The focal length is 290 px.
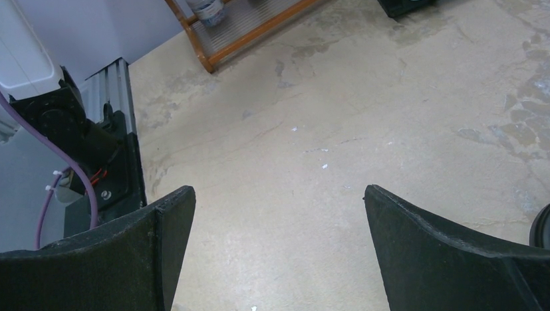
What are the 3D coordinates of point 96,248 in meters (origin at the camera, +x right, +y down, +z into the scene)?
(-0.045, 0.023, 0.072)

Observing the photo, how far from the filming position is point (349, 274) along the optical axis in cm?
26.0

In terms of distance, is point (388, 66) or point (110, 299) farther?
point (388, 66)

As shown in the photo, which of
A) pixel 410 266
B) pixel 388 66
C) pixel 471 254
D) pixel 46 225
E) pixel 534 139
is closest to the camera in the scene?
pixel 471 254

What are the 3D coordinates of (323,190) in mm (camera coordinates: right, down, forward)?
(53, 38, 313)

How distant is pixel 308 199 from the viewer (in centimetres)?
31.4

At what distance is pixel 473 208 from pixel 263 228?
0.204 meters

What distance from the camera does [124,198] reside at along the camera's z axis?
1.346 ft

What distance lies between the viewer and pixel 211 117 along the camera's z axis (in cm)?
44.6

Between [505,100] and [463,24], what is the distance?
0.133 meters

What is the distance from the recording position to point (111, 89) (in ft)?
1.970

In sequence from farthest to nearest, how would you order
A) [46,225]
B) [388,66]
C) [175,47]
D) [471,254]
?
[175,47] > [46,225] > [388,66] > [471,254]

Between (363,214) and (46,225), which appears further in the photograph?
(46,225)

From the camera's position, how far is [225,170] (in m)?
0.379

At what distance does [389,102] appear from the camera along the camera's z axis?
0.342 metres

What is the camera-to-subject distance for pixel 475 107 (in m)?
0.298

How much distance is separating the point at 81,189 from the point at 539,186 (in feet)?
1.849

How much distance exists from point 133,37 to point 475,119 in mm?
658

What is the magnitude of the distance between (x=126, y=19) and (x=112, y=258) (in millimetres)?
668

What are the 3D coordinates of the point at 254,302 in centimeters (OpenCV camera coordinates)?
(-2.0, 14.3, 27.8)

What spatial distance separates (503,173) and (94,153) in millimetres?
503

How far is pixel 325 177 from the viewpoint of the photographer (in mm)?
321

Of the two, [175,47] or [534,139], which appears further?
[175,47]
